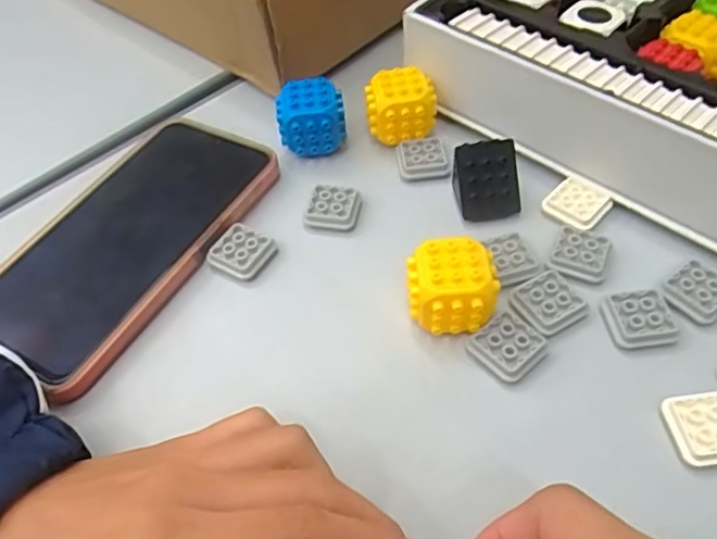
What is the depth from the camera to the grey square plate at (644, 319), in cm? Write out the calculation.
Edges: (604, 319), (674, 319)
Real span parallel to the image plane ≈ 3.1 cm
Span in pixels = 674 − 604 = 70 px
Focal length ≈ 620 px
Depth = focal length × real span ÷ span in pixels = 620 × 3.1 ÷ 70 = 27.5 cm
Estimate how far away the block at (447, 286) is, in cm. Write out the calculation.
Edges: (453, 236), (453, 335)
Real span parallel to the image plane ≈ 4.3 cm
Span in pixels = 335 − 236 = 99 px
Depth = focal length × real span ÷ span in pixels = 620 × 4.3 ÷ 99 = 26.9 cm
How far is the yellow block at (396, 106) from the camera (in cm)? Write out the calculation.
Edges: (395, 67), (395, 146)
Real span parallel to the image plane ≈ 4.4 cm
Span in pixels = 146 − 67 = 79 px
Depth = focal length × real span ÷ span in pixels = 620 × 4.4 ÷ 79 = 34.5 cm
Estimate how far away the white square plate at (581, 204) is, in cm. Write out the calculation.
Edges: (551, 191), (603, 217)
Real span parallel to the image plane ≈ 2.9 cm
Span in pixels = √((603 − 551)² + (217 − 191)²) = 58 px
Depth = focal length × real span ÷ span in pixels = 620 × 2.9 ÷ 58 = 31.0 cm
